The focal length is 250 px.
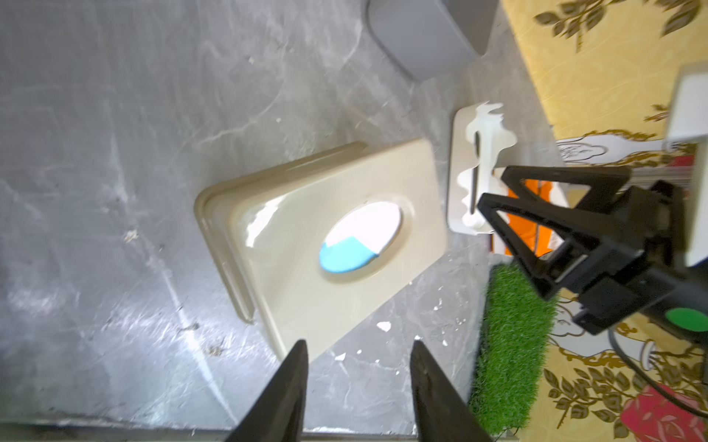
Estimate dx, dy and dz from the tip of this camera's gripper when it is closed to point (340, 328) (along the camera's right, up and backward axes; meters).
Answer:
(-0.011, -0.025, -0.080)

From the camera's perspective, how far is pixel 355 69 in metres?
0.281

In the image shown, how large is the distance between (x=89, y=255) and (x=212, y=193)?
0.275 feet

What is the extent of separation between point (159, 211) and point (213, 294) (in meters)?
0.076

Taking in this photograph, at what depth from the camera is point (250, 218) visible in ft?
0.441

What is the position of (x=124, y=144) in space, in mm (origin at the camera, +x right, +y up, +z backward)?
(-163, 47, -173)

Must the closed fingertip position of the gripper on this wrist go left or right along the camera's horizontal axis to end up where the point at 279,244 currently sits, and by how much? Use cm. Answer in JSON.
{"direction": "left", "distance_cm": 4.5}

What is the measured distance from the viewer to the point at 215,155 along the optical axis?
206mm

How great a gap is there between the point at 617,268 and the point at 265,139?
0.266 metres

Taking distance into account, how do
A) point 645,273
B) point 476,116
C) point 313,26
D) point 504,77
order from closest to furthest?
point 645,273 < point 313,26 < point 476,116 < point 504,77

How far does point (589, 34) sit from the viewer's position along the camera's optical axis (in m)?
0.479

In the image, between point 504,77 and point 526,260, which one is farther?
point 504,77

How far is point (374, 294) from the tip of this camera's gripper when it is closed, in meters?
0.097

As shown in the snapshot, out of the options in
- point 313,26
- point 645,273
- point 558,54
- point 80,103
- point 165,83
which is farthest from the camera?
point 558,54

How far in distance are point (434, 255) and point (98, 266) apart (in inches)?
10.29

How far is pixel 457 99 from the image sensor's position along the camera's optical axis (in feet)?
1.304

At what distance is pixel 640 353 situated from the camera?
568 millimetres

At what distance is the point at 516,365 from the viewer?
1.751ft

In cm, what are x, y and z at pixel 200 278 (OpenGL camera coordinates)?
(-12.9, -5.0, -20.6)

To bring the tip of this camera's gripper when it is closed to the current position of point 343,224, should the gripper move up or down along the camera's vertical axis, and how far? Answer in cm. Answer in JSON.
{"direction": "up", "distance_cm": 4.4}

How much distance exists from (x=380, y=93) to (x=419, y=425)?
0.303m

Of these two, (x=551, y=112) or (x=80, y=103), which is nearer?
(x=80, y=103)

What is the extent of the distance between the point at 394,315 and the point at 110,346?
288 mm

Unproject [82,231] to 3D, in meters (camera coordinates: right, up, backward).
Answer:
(-0.183, -0.011, -0.164)

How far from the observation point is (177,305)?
0.198 metres

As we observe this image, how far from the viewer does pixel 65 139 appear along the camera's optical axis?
158mm
